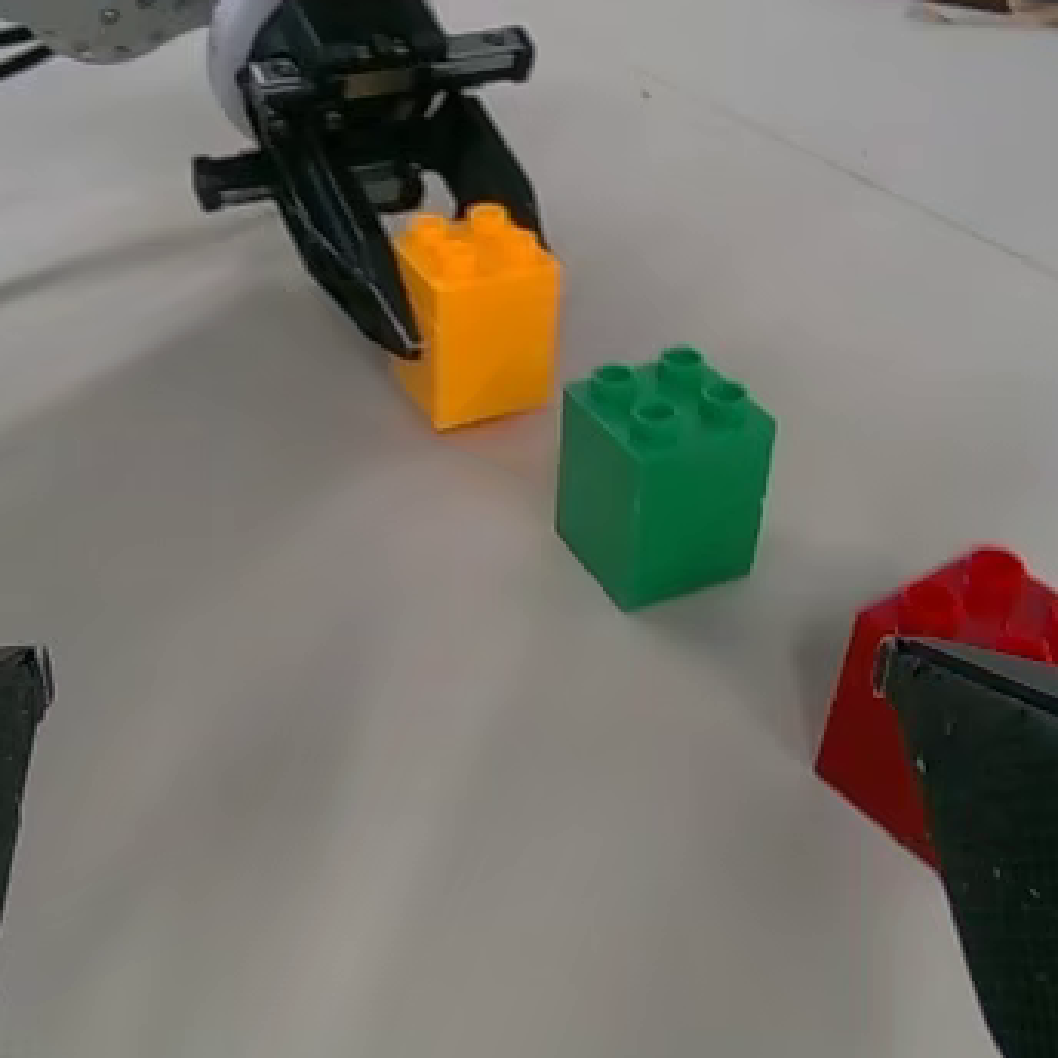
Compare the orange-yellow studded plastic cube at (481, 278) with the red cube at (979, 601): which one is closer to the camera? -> The red cube.
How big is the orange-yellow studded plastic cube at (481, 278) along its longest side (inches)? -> About 2.0 inches.
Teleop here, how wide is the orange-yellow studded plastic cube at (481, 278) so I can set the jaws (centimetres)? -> About 3.5 centimetres.
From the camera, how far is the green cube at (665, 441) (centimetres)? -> About 22.8 centimetres.
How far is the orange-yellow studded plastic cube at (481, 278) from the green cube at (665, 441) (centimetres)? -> About 7.4 centimetres.
